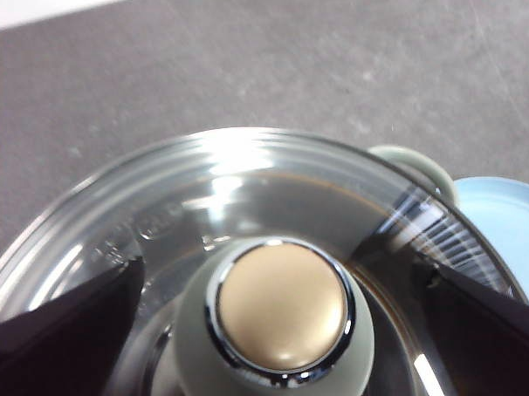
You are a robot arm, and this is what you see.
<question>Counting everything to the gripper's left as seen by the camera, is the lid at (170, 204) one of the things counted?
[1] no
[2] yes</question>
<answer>2</answer>
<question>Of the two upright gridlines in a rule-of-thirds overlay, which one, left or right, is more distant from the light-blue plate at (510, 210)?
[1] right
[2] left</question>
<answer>2</answer>
